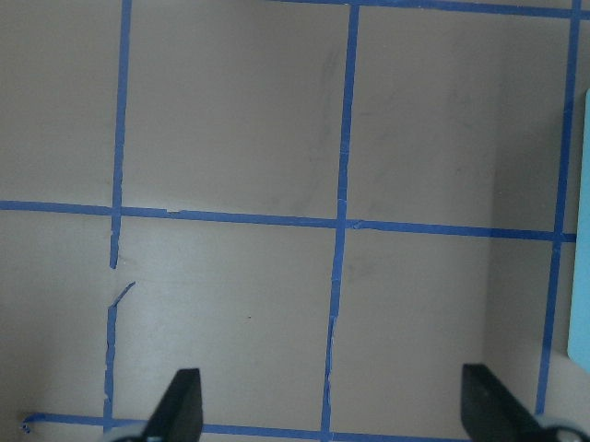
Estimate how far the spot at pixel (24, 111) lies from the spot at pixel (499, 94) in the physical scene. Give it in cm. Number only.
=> 51.4
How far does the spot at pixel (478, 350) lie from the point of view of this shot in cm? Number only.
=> 47.6
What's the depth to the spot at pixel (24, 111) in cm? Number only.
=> 46.5
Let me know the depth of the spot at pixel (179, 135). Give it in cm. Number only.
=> 46.5
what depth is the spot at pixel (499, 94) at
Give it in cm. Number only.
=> 46.0
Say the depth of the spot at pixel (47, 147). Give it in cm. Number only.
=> 46.7
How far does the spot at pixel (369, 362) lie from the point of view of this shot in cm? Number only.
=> 47.8
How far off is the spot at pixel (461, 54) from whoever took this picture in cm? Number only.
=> 45.8
